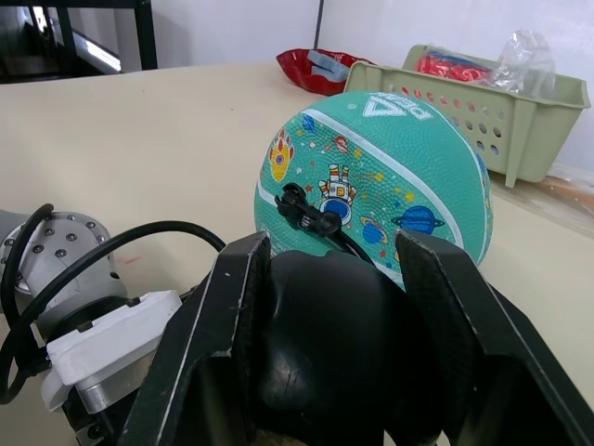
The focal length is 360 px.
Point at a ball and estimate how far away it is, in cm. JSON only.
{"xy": [376, 158], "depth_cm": 20.3}
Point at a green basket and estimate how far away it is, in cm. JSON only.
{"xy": [518, 134], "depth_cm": 43.5}
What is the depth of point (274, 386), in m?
0.064
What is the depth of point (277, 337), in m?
0.068
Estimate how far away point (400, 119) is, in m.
0.215
